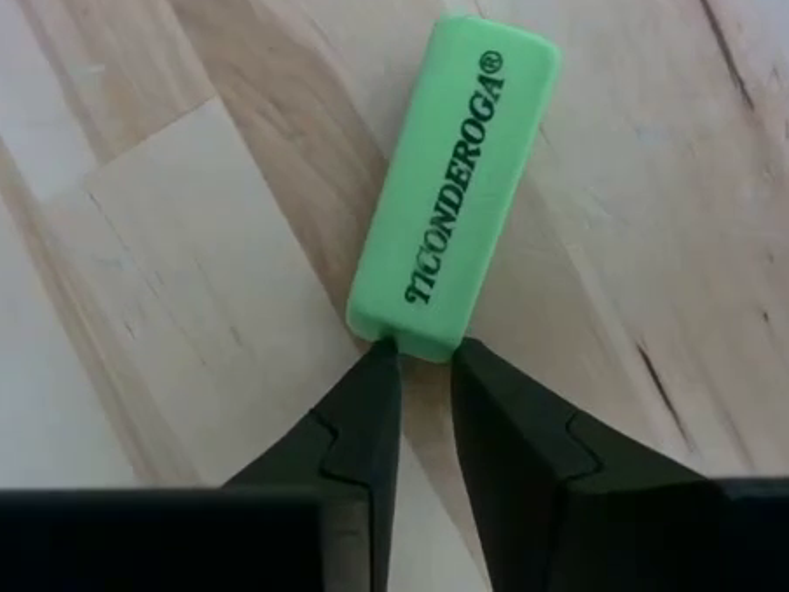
What's the grasp width for the green eraser, in m? Leave out the unit. Answer: 0.020
Tell me how far into the scene the green eraser sits, measured from the camera. (Unit: m) Leave out the unit. Answer: 0.091
How big is the green eraser along its longest side, in m? Leave out the unit. Answer: 0.055
